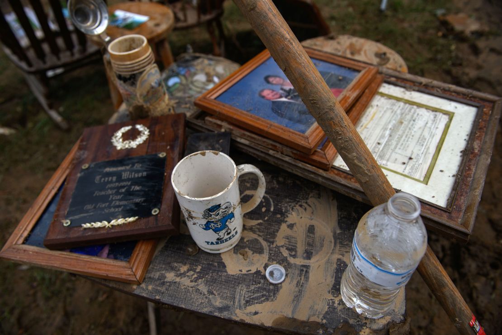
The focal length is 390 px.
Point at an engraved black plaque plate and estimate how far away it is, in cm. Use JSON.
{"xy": [118, 189], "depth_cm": 58.0}
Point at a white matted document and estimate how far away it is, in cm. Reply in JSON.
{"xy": [416, 139], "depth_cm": 60.8}
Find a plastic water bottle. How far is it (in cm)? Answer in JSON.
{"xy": [383, 256], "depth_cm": 44.2}
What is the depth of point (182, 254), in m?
0.557
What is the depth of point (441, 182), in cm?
54.5
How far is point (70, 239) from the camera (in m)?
0.537
